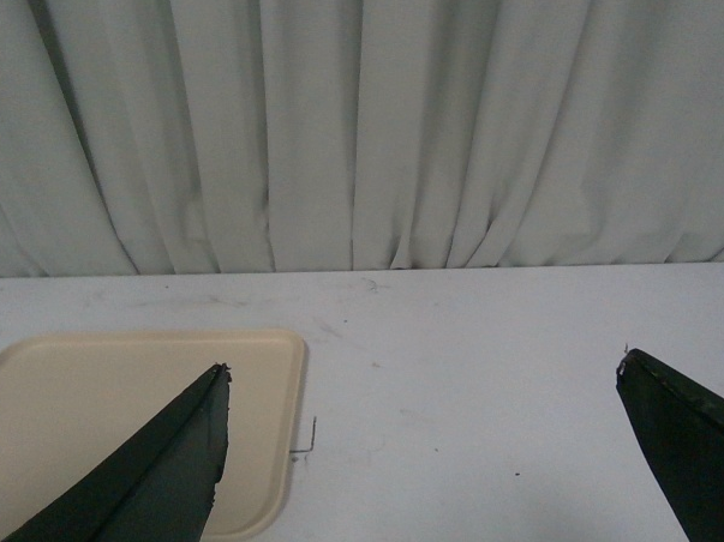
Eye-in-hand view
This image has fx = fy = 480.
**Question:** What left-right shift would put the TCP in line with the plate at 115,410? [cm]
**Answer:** About 23.2 centimetres to the left.

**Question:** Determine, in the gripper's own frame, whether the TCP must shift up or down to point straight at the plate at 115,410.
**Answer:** It's down in the gripper's frame.

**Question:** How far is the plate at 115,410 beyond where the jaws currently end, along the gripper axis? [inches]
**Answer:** 8.7 inches in the pointing direction.

